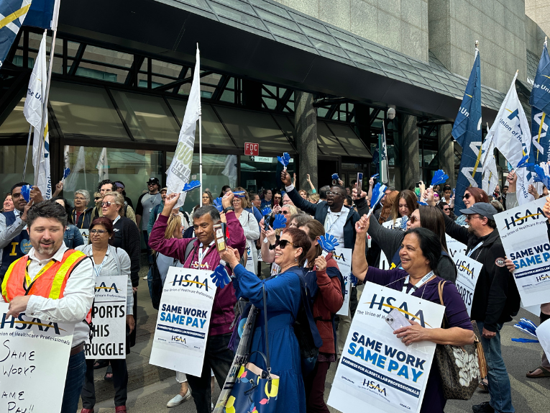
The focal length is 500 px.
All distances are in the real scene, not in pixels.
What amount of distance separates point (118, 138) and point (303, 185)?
19.7 ft

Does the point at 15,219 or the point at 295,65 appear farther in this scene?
the point at 295,65

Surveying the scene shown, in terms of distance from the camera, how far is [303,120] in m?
15.8

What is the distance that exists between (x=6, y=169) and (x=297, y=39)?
23.6ft

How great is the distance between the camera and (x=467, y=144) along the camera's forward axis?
8.63 metres

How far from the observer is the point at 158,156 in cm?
1256

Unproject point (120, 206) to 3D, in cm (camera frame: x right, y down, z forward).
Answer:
(-184, 0, 612)

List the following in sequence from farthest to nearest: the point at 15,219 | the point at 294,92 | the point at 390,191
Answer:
the point at 294,92 > the point at 390,191 > the point at 15,219

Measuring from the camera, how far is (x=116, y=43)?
32.7 ft

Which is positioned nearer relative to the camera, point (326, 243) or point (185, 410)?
point (326, 243)

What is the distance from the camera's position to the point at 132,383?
5.54m

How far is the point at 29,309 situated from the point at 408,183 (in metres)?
19.0

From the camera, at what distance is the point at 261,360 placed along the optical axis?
10.6ft

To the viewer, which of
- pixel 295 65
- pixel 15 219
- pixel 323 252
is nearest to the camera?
pixel 323 252

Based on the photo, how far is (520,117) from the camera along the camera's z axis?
27.3ft

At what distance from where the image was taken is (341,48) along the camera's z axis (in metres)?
14.4

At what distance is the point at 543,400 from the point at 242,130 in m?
11.4

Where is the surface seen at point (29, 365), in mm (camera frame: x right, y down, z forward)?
(-1498, 974, 3175)

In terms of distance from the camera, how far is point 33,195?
489 centimetres

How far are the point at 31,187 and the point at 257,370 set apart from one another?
3.22 metres

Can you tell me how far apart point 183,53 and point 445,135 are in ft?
49.2

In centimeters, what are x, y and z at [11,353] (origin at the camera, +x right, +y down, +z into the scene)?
(-161, 90, 319)

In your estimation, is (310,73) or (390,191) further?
(310,73)
